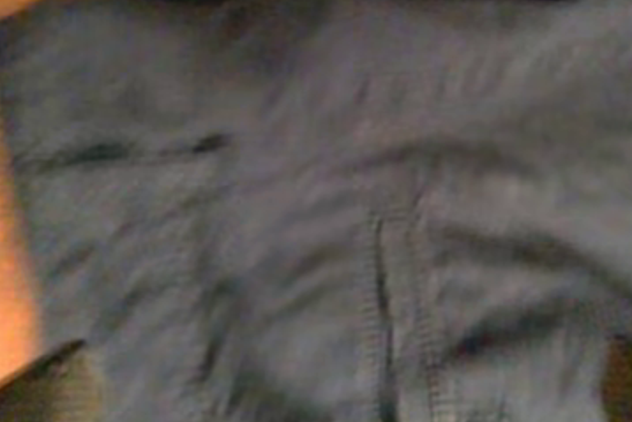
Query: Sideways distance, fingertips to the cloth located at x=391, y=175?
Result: Right 12 mm
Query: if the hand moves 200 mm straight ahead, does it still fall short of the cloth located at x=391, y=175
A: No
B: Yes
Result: A
